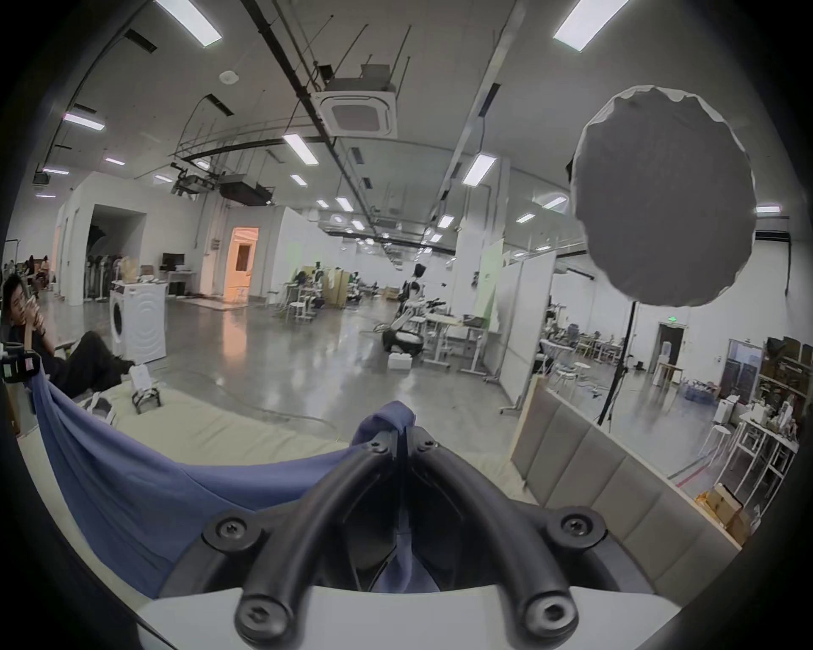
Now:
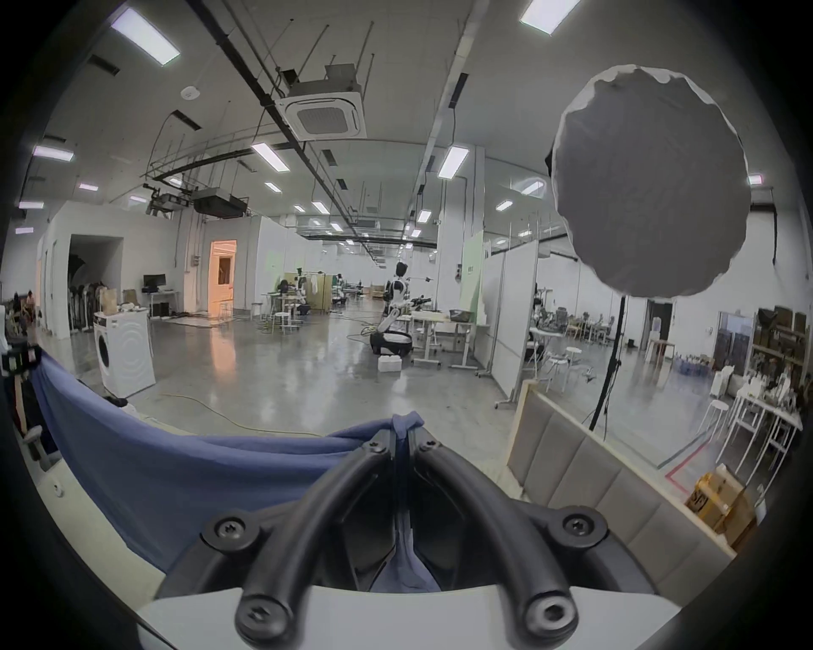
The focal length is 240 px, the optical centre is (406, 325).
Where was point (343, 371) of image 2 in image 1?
[352, 365]
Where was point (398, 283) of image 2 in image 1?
[415, 284]
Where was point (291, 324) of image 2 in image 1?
[305, 315]
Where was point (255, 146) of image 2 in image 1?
[287, 137]
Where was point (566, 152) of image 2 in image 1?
[586, 161]
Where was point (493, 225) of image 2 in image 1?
[513, 237]
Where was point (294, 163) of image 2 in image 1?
[324, 157]
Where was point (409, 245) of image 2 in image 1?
[428, 250]
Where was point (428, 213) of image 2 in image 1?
[450, 219]
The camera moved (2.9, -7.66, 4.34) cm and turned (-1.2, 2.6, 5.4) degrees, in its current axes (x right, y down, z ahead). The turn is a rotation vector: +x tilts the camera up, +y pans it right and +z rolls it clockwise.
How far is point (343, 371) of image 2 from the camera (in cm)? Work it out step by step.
In image 1: (352, 365)
Lens distortion: small
Without the rotation = (352, 365) rotated by (1.2, -2.6, -5.4) degrees = (344, 366)
Shift in y = 366 - 371 = -5 px, too small to triangulate
Depth by eye ≈ 314.3 cm
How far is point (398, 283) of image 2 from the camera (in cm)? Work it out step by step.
In image 1: (415, 284)
Lens distortion: small
Without the rotation = (415, 284) rotated by (1.2, -2.6, -5.4) degrees = (400, 279)
Shift in y = 279 - 283 = -4 px, too small to triangulate
Depth by eye ≈ 378.2 cm
